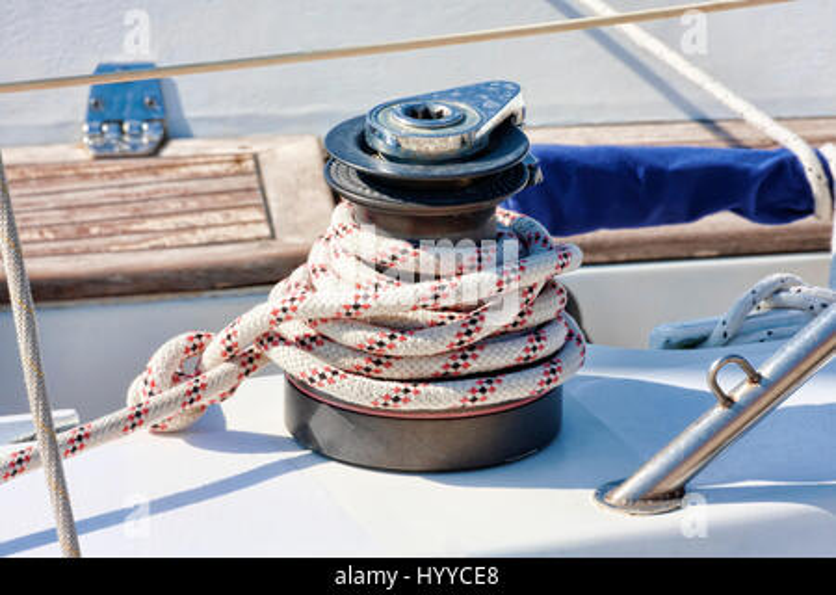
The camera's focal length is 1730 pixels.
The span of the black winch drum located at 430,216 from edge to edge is 0.16 m.
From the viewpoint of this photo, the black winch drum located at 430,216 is 0.86 m away.
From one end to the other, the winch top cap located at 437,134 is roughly 0.10 m.
